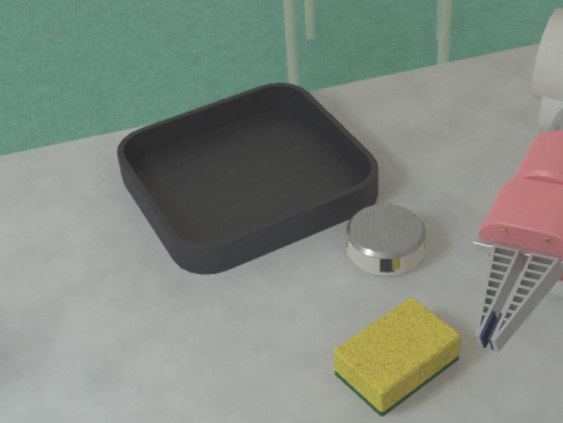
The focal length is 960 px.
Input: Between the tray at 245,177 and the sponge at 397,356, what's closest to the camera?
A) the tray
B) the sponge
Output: B
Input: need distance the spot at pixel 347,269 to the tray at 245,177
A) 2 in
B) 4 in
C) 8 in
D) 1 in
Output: C
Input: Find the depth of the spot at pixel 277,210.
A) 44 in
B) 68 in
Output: A
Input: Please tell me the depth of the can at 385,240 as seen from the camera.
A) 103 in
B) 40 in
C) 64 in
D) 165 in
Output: B
